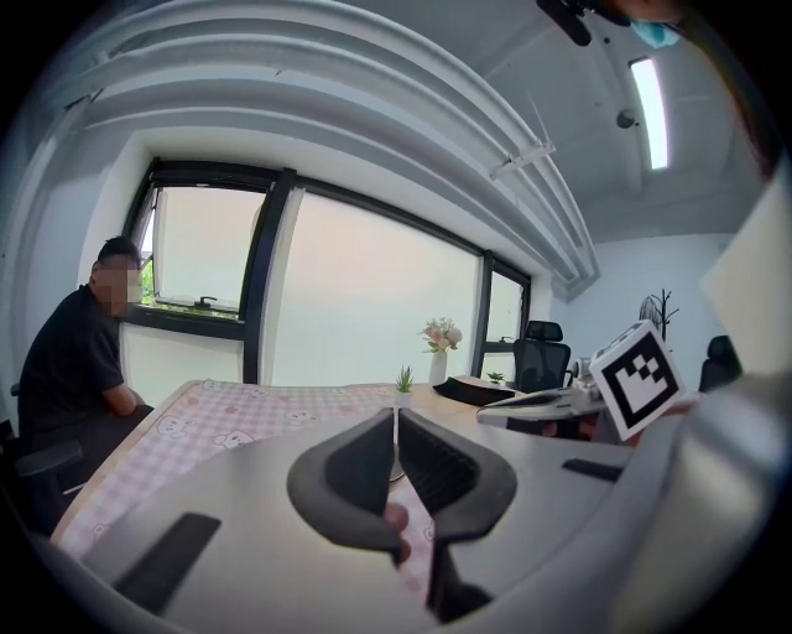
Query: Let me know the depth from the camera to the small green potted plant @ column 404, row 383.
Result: 65cm
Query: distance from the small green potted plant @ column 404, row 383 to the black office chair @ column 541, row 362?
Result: 146cm
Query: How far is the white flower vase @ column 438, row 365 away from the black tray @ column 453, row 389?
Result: 13cm
